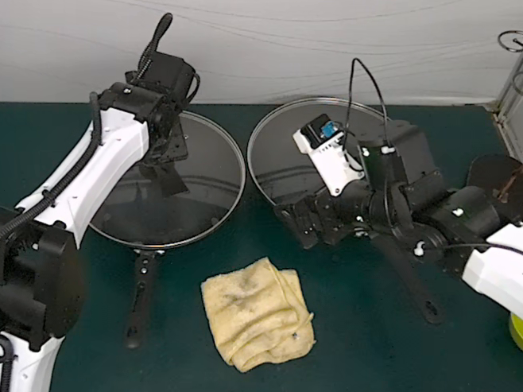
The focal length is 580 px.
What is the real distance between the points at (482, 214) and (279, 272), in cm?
46.7
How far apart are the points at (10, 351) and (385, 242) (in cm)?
59.8
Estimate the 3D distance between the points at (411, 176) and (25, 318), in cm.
40.8
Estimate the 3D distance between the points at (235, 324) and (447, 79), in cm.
69.7
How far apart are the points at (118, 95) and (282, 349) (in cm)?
47.2
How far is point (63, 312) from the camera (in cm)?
57.4
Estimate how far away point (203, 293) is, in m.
0.953
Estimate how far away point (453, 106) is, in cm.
128.0
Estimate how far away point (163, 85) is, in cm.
76.2
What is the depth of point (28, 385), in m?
0.601
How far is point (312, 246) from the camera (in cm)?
71.9
